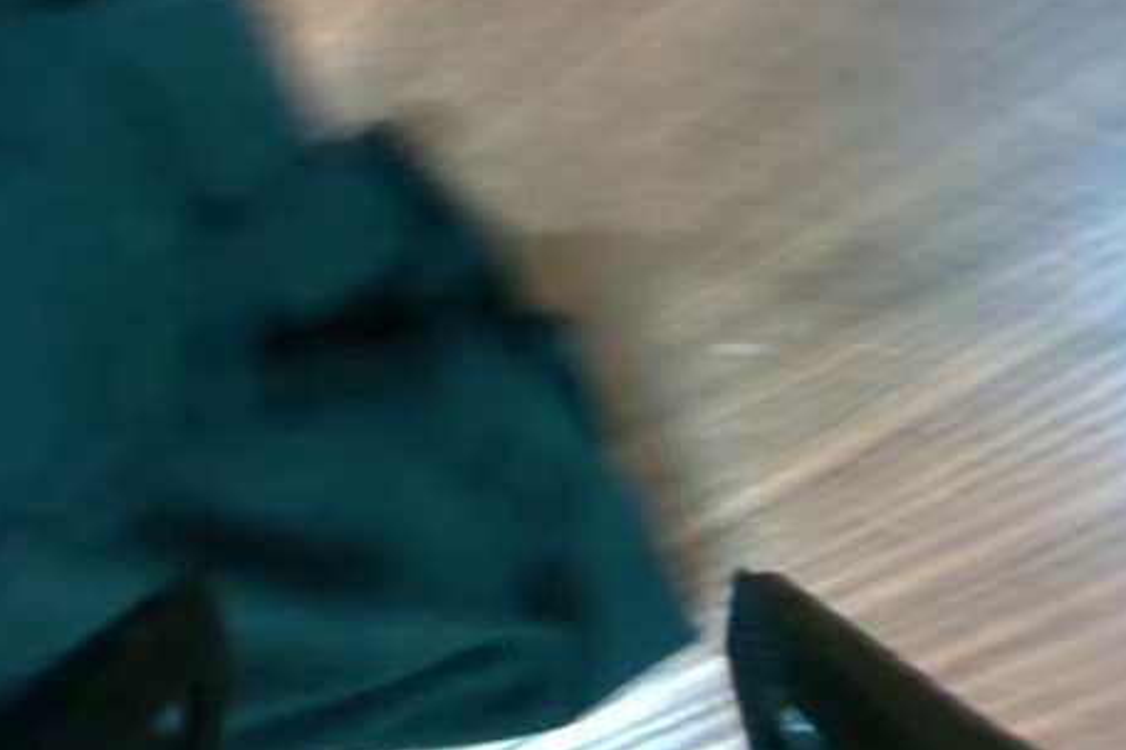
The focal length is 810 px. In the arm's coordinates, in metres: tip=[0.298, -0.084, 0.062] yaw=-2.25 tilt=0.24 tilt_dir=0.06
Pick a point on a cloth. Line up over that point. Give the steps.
Cloth: pixel (132, 347)
Spot straight below the gripper: (555, 392)
Error right in the picture ≈ -0.096 m
Error up in the picture ≈ 0.003 m
Picture right, in the arm's axes = (cos(yaw), sin(yaw)) = (cos(-2.25), sin(-2.25)) = (-0.628, -0.778)
Picture up, in the arm's axes = (-sin(yaw), cos(yaw)) = (0.778, -0.628)
Move = error right × picture right + error up × picture up = -0.096 × (-0.628, -0.778) + 0.003 × (0.778, -0.628) = (0.063, 0.073) m
Target = tip + move = (0.298, -0.084) + (0.063, 0.073) = (0.361, -0.011) m
Length of the move = √(0.063² + 0.073²) = 0.096 m
Lined up before the move (within 0.02 m)? 0.096 ≥ 0.02, so no
